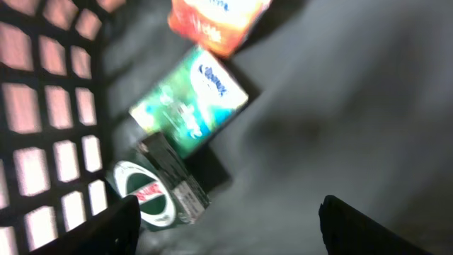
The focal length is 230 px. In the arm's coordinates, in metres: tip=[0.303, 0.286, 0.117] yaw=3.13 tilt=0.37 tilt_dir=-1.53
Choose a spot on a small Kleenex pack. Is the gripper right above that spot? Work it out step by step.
Small Kleenex pack: at (195, 98)
Where the gripper would land: (229, 158)
Gap right in the picture: about -0.025 m
Gap up in the picture: about 0.048 m
Picture right, in the arm's axes = (cos(yaw), sin(yaw)) = (cos(3.13), sin(3.13)) = (-1.000, 0.012)
Picture up, in the arm's axes = (-sin(yaw), cos(yaw)) = (-0.012, -1.000)
Move = gap right * picture right + gap up * picture up = -0.025 * (-1.000, 0.012) + 0.048 * (-0.012, -1.000) = (0.024, -0.048) m
Goal = tip + move = (0.303, 0.286) + (0.024, -0.048) = (0.327, 0.238) m
Distance to move = sqrt(0.024^2 + (-0.048)^2) = 0.054 m
Lined up (within 0.02 m)? 0.054 >= 0.02, so no
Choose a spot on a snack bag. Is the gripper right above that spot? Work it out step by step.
Snack bag: at (214, 21)
Where the gripper would land: (229, 158)
Gap right in the picture: about -0.010 m
Gap up in the picture: about 0.095 m
Picture right, in the arm's axes = (cos(yaw), sin(yaw)) = (cos(3.13), sin(3.13)) = (-1.000, 0.012)
Picture up, in the arm's axes = (-sin(yaw), cos(yaw)) = (-0.012, -1.000)
Move = gap right * picture right + gap up * picture up = -0.010 * (-1.000, 0.012) + 0.095 * (-0.012, -1.000) = (0.009, -0.095) m
Goal = tip + move = (0.303, 0.286) + (0.009, -0.095) = (0.312, 0.191) m
Distance to move = sqrt(0.009^2 + (-0.095)^2) = 0.095 m
Lined up (within 0.02 m)? 0.095 >= 0.02, so no
